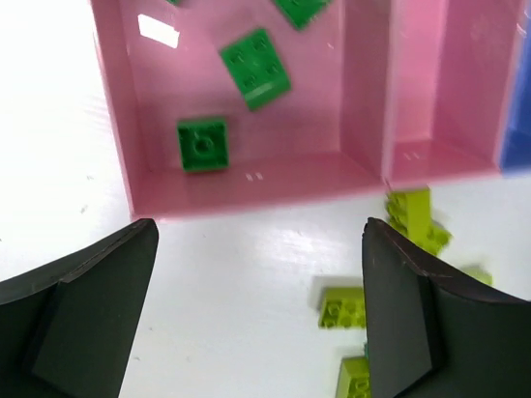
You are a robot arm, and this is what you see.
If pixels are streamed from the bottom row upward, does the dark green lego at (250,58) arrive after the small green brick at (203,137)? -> yes
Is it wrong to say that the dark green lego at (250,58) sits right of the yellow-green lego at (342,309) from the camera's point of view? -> yes
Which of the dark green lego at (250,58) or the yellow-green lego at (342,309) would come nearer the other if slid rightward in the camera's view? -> the dark green lego
